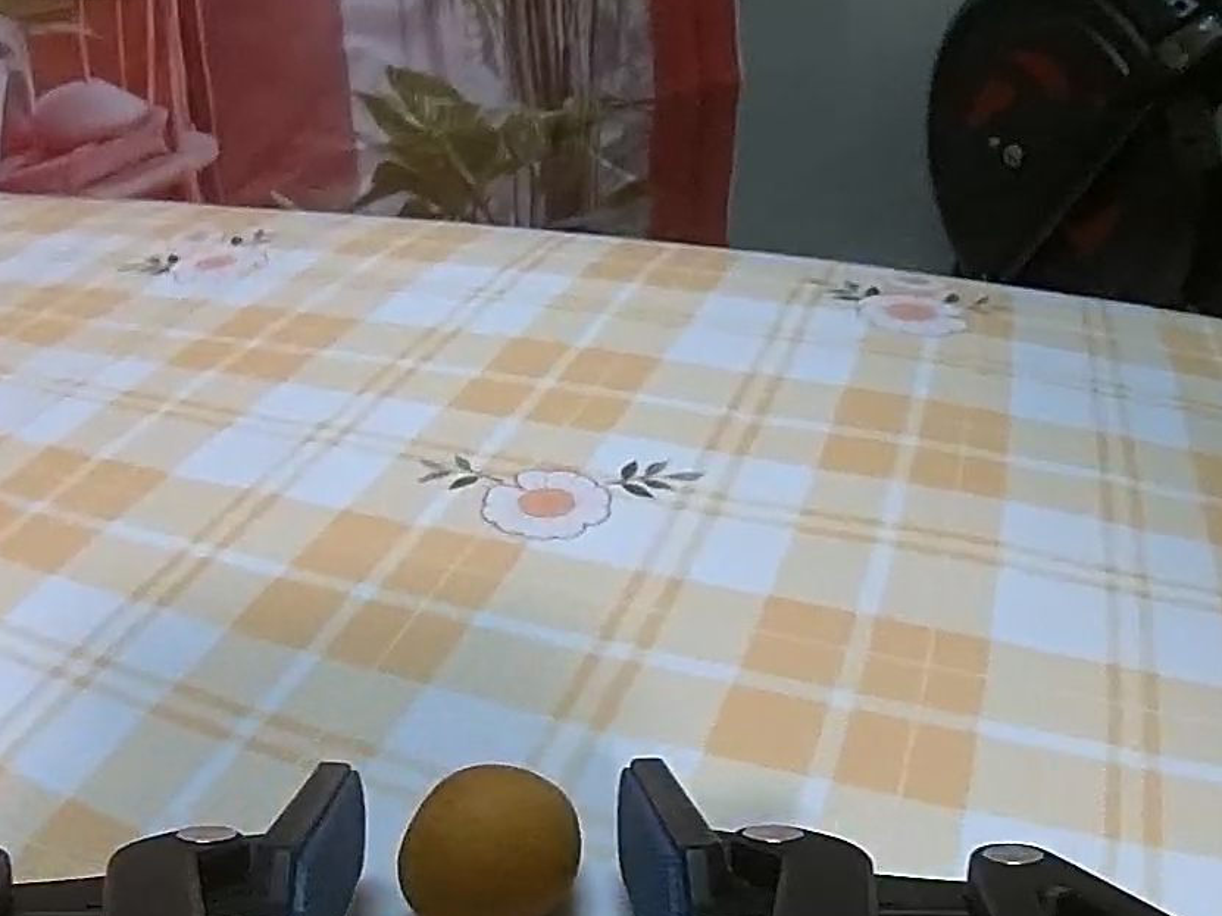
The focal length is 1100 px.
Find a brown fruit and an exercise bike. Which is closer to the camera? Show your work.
Brown fruit: pixel (487, 857), depth ~ 15.1 cm
Exercise bike: pixel (1116, 140), depth ~ 99.7 cm
Comparison: 15.1 < 99.7
Answer: brown fruit
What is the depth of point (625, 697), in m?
0.210
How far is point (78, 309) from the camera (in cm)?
40.3
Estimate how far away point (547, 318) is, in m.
0.361
